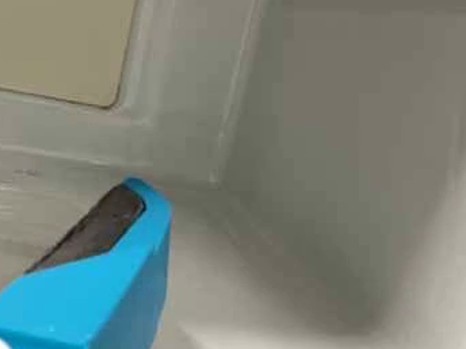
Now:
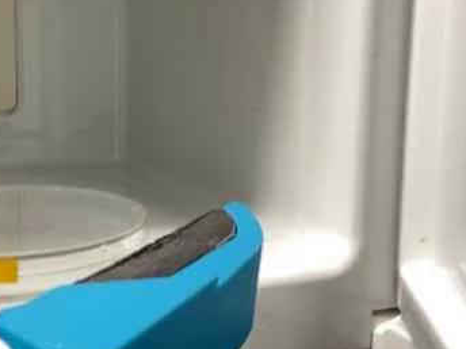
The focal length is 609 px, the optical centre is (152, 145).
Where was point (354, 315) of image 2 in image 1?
out of view
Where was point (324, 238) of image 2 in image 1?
out of view
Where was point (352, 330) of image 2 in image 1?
out of view
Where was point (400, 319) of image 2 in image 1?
out of view
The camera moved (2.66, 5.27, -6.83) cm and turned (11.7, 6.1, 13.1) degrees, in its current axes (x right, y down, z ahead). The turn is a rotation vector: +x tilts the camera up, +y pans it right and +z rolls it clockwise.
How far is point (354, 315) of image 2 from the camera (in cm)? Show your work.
In image 1: out of view, so can't triangulate
Estimated depth ≈ 20.5 cm
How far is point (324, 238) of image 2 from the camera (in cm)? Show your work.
In image 1: out of view, so can't triangulate
Estimated depth ≈ 21.8 cm
